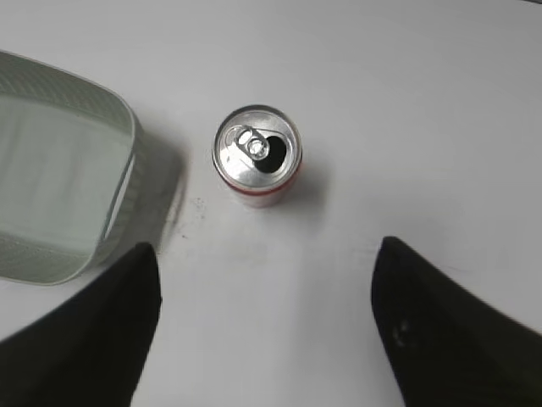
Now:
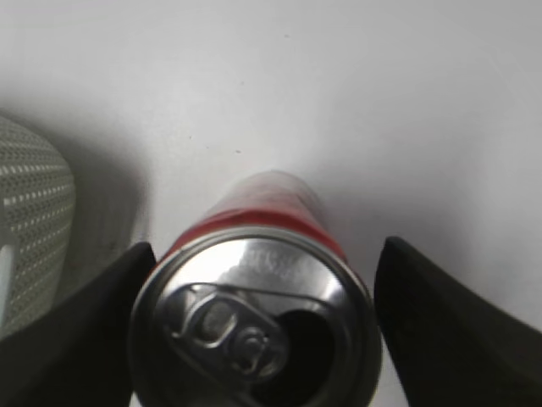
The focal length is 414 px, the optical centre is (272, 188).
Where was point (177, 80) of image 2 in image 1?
[208, 92]
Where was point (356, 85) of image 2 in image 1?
[310, 96]
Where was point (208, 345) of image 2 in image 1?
[240, 144]
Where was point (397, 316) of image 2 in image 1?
on the gripper
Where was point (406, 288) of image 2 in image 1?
on the gripper
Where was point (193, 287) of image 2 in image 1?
[234, 125]
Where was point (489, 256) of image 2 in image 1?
[391, 194]
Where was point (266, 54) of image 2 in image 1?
[258, 79]
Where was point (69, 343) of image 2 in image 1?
on the gripper
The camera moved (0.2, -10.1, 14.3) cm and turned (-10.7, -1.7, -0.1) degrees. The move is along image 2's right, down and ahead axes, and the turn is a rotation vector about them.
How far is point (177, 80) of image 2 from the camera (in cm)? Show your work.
Same point in image 1: (208, 92)
Lens distortion: small
With the camera's turn undone = (208, 92) rotated by (10.7, 1.7, 0.1) degrees = (217, 6)
Disparity in y = 6 - 80 = -74 px
Pixels from centre = 6 - 188 = -182 px
Depth = (focal length * move down - pixels from centre * move ahead) / disparity = (414 * (-10.1) - (-182) * 14.3) / (-74) = (-4181.4 - (-2602.6)) / (-74) = -1578.8 / (-74) = 21.3 cm
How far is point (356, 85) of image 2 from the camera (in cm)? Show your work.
Same point in image 1: (310, 96)
Lens distortion: small
With the camera's turn undone = (310, 96) rotated by (10.7, 1.7, 0.1) degrees = (325, 10)
Disparity in y = 10 - 85 = -75 px
Pixels from centre = 10 - 188 = -178 px
Depth = (focal length * move down - pixels from centre * move ahead) / disparity = (414 * (-10.1) - (-178) * 14.3) / (-75) = (-4181.4 - (-2545.4)) / (-75) = -1636 / (-75) = 21.8 cm
